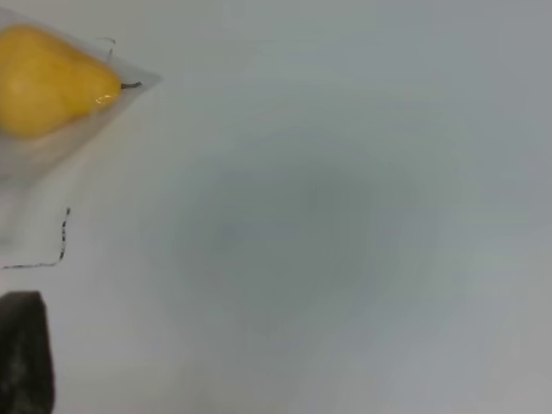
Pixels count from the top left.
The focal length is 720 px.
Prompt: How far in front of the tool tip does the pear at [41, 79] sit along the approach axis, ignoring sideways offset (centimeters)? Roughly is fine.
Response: 38

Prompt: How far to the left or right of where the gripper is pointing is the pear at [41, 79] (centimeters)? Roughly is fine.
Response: 18 left

